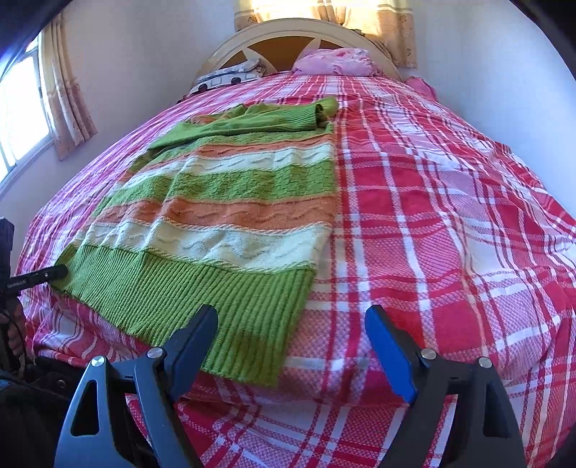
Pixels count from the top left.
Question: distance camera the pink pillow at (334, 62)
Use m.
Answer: 1.030m

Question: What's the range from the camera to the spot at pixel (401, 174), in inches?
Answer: 7.8in

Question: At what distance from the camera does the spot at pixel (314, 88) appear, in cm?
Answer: 67.7cm

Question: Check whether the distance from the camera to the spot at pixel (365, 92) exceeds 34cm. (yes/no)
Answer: yes

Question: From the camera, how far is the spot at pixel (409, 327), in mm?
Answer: 107mm

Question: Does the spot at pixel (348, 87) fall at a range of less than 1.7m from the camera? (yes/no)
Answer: yes

